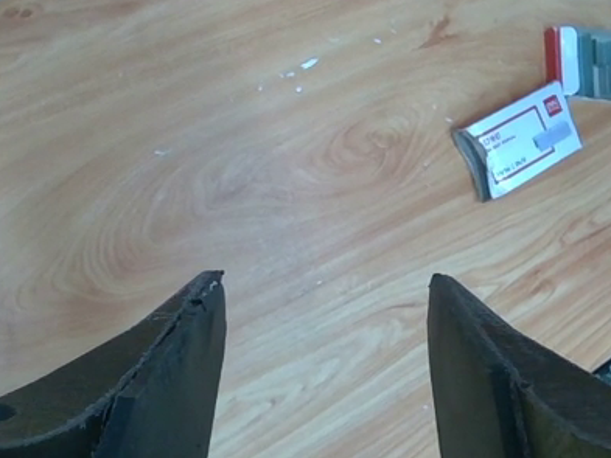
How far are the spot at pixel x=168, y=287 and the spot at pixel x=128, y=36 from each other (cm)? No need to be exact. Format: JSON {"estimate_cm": 11}
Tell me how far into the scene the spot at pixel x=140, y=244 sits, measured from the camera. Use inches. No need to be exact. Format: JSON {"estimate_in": 11}
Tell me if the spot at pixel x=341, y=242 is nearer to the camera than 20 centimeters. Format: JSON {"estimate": false}
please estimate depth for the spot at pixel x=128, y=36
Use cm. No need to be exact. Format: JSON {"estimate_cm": 28}
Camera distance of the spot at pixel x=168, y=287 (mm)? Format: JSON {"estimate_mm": 282}
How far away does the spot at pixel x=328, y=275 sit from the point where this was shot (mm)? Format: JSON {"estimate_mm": 309}
